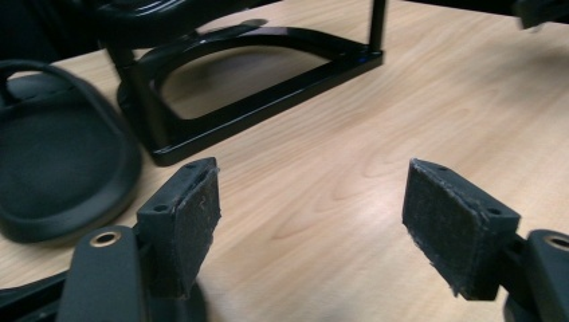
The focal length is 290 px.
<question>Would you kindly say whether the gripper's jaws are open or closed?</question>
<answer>Open</answer>
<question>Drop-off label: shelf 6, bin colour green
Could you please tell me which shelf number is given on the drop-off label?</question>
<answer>The drop-off label gives shelf 6.</answer>
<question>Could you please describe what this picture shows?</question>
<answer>An open gripper with two dark jaws is over a light wooden surface, with a black frame and a rounded black object behind it.</answer>
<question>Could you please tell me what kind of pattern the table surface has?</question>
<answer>Wood grain</answer>
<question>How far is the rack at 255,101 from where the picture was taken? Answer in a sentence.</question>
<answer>The camera's distance to the rack at 255,101 comes out to 26.4 cm.</answer>
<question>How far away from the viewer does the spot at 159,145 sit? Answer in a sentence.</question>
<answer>The range from the camera to the spot at 159,145 is 21.7 cm.</answer>
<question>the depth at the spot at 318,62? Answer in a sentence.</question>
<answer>From the lens, the spot at 318,62 is about 34.9 cm away.</answer>
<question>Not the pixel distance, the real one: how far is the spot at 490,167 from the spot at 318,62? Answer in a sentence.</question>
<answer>The distance of the spot at 490,167 from the spot at 318,62 is about 22.0 cm.</answer>
